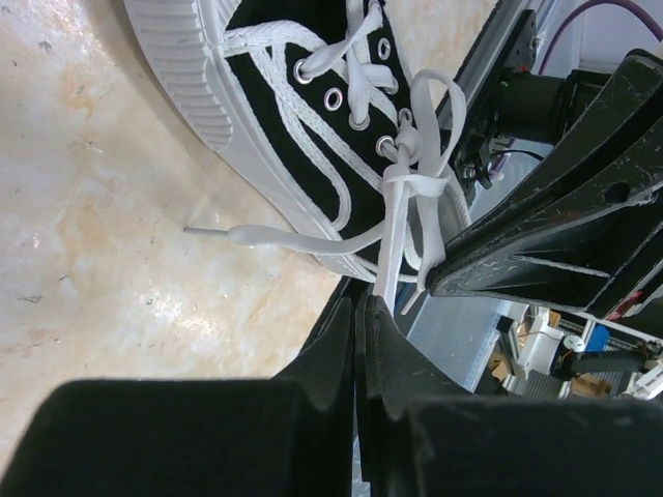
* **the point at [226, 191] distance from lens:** 21.7 cm
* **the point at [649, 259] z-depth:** 17.6 cm
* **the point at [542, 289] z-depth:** 20.3 cm
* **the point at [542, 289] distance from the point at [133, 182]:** 18.3 cm
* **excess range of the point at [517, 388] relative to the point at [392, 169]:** 89.5 cm
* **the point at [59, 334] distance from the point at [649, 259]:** 23.6 cm
